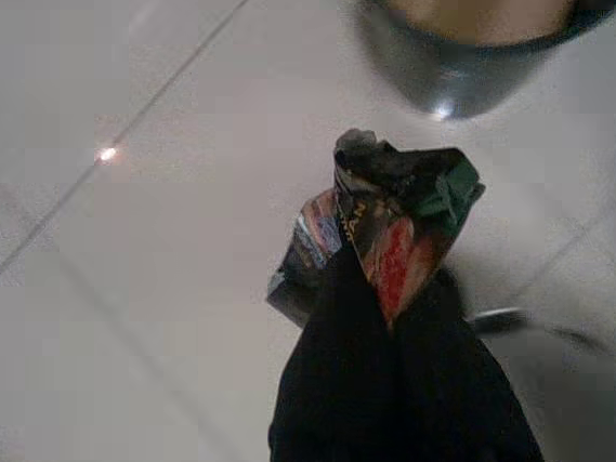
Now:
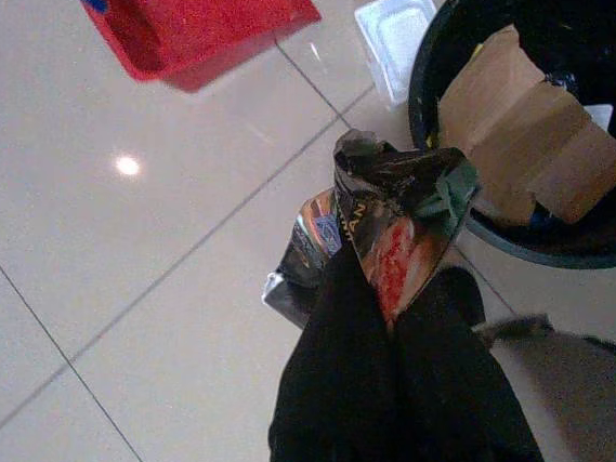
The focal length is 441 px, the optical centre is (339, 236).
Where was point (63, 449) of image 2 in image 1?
[21, 312]
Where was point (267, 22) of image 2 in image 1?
out of view
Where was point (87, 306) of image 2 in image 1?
[41, 166]
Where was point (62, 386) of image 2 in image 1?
[18, 249]
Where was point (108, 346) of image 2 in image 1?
[63, 203]
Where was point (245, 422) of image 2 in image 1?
[199, 263]
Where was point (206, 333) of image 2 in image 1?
[158, 180]
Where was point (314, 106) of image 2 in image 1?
out of view
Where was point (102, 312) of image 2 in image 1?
[56, 170]
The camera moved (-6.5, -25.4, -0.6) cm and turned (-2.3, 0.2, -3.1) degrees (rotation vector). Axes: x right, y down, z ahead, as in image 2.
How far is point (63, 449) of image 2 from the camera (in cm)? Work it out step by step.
Match in image 1: (21, 312)
Lens distortion: small
Corrected for the turn = (21, 312) rotated by (2.3, -0.2, 3.1) degrees = (17, 277)
Disparity in y = 277 - 449 = -172 px
Pixels from centre = 277 - 236 = 41 px
Depth = (focal length · move down - pixels from centre · move ahead) / disparity = (441 · (-25.4) - 41 · (-0.6)) / (-172) = (-11201.4 - (-24.6)) / (-172) = -11176.8 / (-172) = 65.0 cm
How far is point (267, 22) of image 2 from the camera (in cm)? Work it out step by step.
Match in image 1: out of view, so can't triangulate
Depth by eye ≈ 62.6 cm
